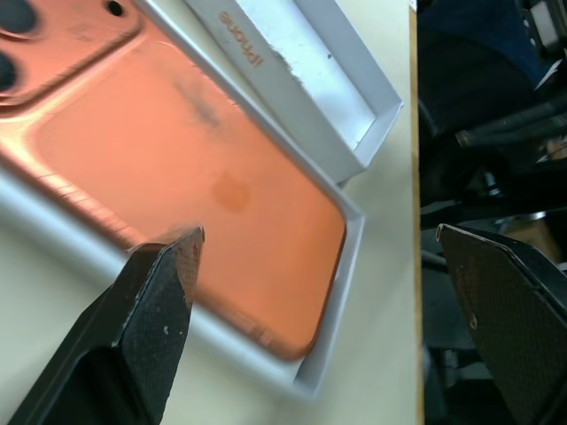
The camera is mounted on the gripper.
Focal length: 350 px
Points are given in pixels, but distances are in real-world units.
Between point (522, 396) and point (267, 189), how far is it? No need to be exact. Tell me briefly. Best guess: 12 cm.
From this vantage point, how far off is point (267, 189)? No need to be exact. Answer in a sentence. It's roughly 17 cm from the lens.
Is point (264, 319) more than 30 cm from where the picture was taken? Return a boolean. false
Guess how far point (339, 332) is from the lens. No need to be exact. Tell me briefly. Around 17 cm.
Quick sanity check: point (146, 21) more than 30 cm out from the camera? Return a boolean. false
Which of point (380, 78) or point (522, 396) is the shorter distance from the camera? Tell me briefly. Looks like point (522, 396).
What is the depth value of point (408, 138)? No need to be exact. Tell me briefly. Roughly 30 cm from the viewpoint.
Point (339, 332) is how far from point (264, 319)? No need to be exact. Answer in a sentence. I'd say 5 cm.
